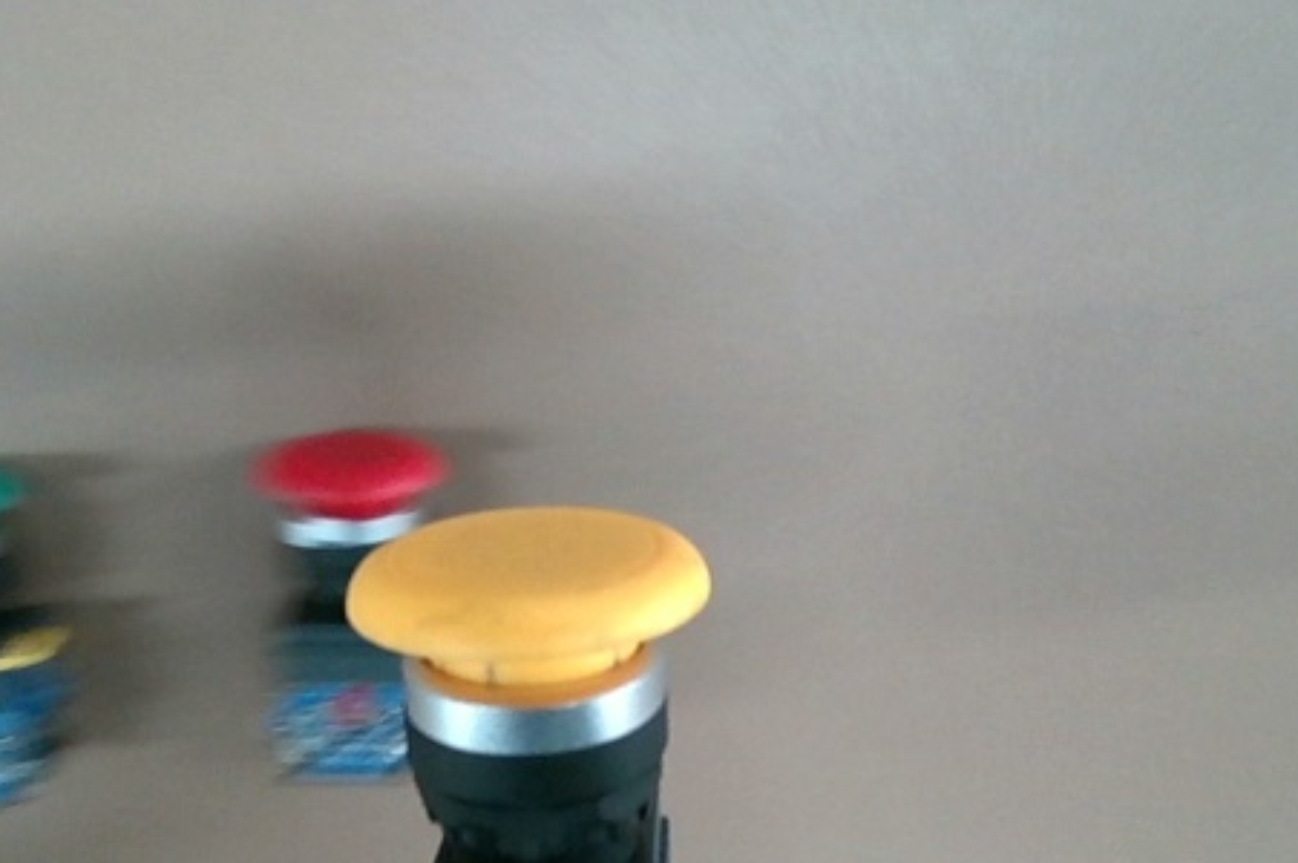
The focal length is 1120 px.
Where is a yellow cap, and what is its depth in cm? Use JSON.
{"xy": [528, 594], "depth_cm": 11.9}
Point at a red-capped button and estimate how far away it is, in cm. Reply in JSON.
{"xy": [355, 476], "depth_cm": 25.2}
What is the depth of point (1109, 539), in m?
0.295
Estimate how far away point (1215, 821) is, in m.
0.326
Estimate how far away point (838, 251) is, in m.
0.267
